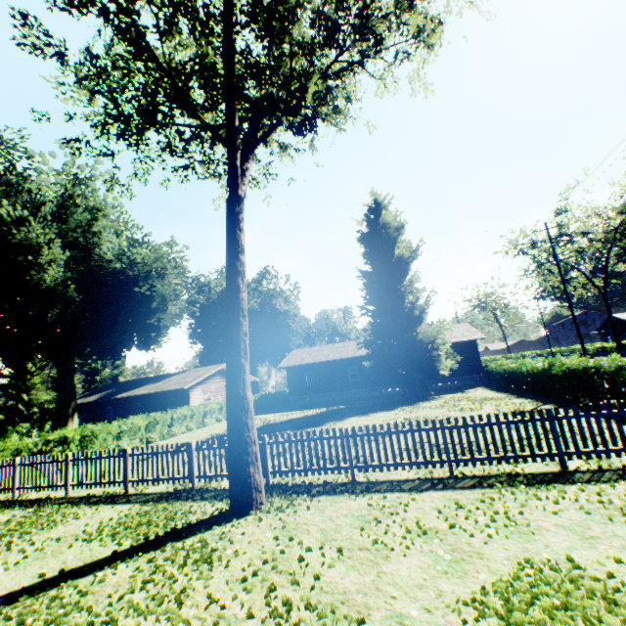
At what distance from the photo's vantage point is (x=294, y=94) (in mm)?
14562

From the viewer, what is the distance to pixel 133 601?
180 inches

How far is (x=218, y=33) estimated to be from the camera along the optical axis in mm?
6316

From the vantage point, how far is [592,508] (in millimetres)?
5484

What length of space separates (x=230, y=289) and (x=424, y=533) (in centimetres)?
685

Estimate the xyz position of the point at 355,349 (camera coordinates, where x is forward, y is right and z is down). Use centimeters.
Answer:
(3509, 477, 411)

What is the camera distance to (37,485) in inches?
443

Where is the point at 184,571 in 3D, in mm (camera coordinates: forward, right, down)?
(5199, -2137, 4297)

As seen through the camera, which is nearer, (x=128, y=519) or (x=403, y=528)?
(x=403, y=528)

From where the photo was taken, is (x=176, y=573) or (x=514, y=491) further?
(x=514, y=491)

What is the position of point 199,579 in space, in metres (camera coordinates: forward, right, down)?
(4.91, -1.79, 4.18)

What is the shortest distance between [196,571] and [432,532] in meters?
4.00

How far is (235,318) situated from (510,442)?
7.62 metres

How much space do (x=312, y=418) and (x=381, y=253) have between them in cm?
1605

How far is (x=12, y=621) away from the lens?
14.8ft

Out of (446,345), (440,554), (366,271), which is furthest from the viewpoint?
(366,271)

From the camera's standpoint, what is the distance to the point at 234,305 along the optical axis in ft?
27.5

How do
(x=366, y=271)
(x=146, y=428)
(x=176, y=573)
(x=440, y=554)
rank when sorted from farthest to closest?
(x=366, y=271) > (x=146, y=428) > (x=176, y=573) > (x=440, y=554)

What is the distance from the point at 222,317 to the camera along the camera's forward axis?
48.2 metres

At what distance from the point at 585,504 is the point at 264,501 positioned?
647 cm

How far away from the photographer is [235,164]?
915 centimetres

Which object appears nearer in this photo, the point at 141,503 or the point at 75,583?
the point at 75,583

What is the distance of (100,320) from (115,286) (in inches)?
138
